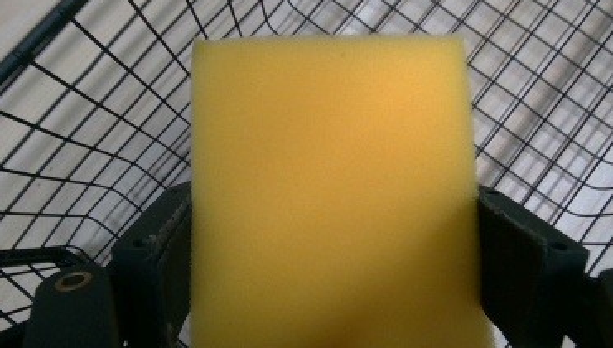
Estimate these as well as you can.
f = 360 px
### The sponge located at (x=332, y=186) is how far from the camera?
79 millimeters

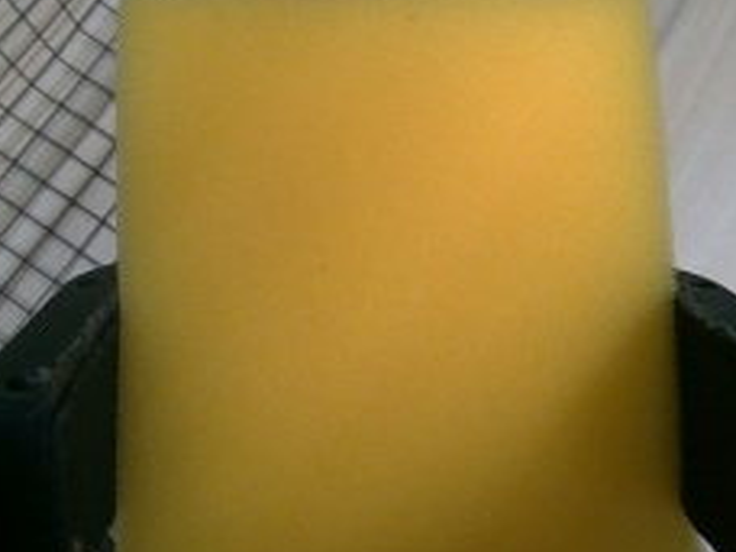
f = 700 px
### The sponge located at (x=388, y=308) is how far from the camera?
79 millimeters

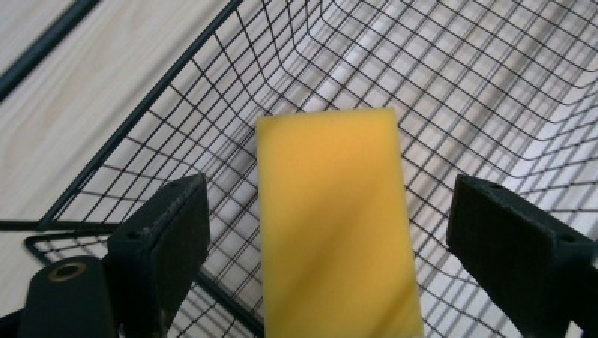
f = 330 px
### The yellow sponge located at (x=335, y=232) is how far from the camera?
146 millimeters

